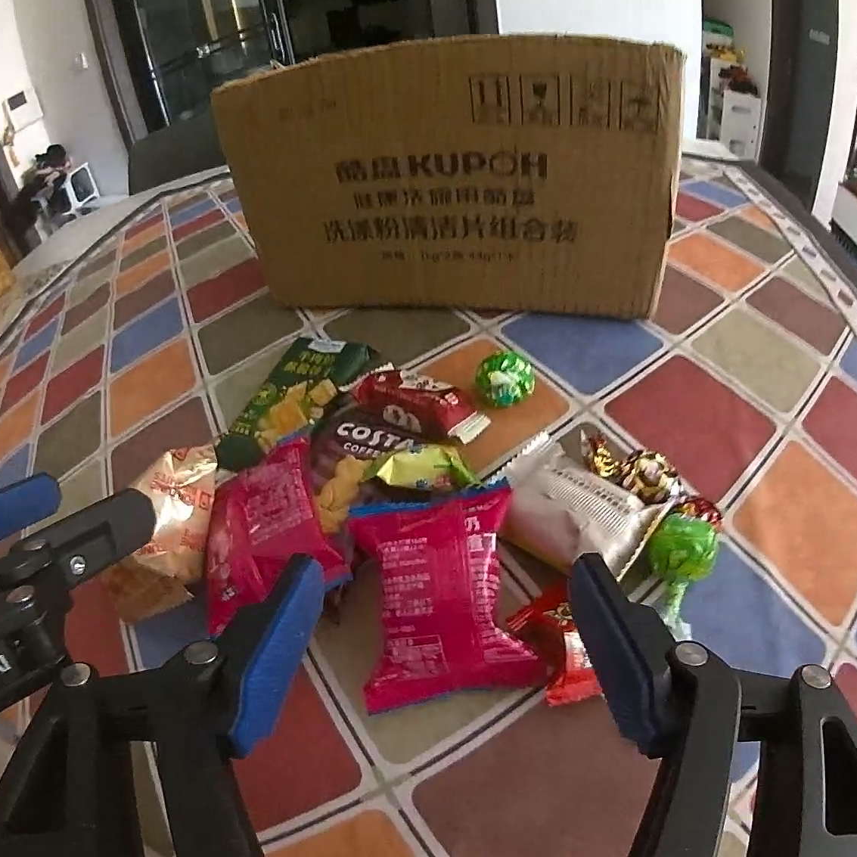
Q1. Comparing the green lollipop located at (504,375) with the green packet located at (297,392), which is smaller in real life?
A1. The green lollipop.

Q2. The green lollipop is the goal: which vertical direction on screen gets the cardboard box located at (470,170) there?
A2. Down.

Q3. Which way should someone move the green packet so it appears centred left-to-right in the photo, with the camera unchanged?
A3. Right.

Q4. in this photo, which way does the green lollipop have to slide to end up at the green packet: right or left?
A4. Left.

